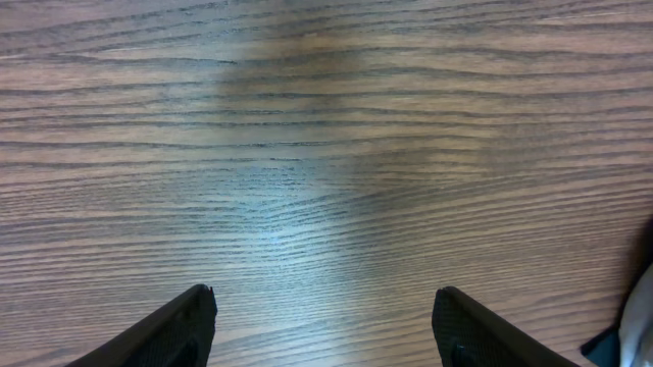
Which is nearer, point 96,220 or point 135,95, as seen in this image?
point 135,95

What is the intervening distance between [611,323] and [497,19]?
0.235 metres

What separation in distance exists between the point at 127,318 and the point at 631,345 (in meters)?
0.322

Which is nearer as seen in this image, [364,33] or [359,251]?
[364,33]

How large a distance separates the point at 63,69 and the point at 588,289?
1.008 feet

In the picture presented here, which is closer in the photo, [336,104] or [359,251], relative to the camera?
[336,104]

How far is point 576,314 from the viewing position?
22.4cm

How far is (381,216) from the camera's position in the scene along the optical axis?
0.565 feet

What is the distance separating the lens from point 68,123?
0.449ft

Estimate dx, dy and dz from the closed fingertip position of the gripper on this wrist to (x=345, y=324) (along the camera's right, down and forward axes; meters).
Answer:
(0.014, 0.056, 0.115)

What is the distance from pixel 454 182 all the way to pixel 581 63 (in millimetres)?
73

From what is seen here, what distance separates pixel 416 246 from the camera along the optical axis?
0.184 metres

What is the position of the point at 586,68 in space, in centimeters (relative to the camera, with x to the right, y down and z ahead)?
(11.5, -5.0, 14.3)

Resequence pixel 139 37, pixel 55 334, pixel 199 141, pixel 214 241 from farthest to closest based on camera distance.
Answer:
pixel 55 334
pixel 214 241
pixel 199 141
pixel 139 37

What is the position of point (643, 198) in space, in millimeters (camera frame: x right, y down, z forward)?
(175, 9, 180)

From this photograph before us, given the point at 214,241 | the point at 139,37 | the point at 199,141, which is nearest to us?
the point at 139,37

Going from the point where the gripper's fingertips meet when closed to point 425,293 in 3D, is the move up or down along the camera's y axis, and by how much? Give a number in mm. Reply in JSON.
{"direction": "down", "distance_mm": 33}

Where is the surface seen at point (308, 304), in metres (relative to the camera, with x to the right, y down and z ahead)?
(-0.009, 0.073, 0.198)

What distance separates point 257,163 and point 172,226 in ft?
0.183

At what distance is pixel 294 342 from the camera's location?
0.702 feet

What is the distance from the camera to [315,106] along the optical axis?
14.2cm

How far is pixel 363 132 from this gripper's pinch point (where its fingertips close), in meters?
0.081

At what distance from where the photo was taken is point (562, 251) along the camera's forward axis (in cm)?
19.5

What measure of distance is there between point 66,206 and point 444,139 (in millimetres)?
180

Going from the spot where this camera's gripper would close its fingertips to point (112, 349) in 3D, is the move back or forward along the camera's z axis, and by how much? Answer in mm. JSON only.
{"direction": "back", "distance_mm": 36}

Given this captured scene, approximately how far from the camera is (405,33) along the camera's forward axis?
131 mm

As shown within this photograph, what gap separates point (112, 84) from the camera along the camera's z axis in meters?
0.131
